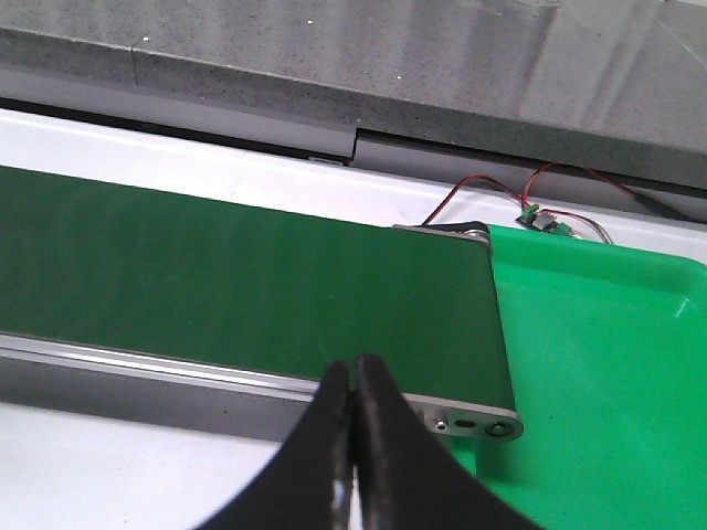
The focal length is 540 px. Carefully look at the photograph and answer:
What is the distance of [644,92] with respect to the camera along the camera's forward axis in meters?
0.631

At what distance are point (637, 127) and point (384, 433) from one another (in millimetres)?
572

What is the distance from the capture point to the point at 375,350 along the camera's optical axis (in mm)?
329

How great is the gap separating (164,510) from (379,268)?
0.647 ft

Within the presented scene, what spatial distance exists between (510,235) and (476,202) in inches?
3.73

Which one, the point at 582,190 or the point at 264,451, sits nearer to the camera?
the point at 264,451

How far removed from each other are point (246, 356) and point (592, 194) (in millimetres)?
443

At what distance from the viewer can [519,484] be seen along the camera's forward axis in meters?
0.344

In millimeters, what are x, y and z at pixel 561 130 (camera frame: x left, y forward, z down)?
(-206, 532, -118)

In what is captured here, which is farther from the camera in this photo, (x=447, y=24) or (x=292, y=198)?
(x=447, y=24)

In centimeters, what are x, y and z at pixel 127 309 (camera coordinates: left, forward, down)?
(13.2, 32.4, 3.4)

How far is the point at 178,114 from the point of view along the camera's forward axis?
1.864 feet

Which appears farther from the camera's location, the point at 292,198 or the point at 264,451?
the point at 292,198

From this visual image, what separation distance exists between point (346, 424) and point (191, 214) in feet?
1.099

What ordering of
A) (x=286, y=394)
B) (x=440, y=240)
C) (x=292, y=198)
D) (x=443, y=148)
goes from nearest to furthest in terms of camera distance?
(x=286, y=394) → (x=440, y=240) → (x=292, y=198) → (x=443, y=148)

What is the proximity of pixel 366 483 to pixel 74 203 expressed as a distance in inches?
14.44

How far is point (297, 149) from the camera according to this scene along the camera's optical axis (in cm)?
59.2

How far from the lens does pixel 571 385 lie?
408mm

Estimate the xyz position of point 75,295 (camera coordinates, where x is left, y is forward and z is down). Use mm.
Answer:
(164, 327, 26)

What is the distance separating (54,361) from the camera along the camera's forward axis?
30.4 cm

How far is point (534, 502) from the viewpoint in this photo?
1.102 feet

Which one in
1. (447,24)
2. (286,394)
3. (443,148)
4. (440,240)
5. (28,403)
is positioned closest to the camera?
(286,394)

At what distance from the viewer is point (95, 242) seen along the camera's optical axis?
1.187ft
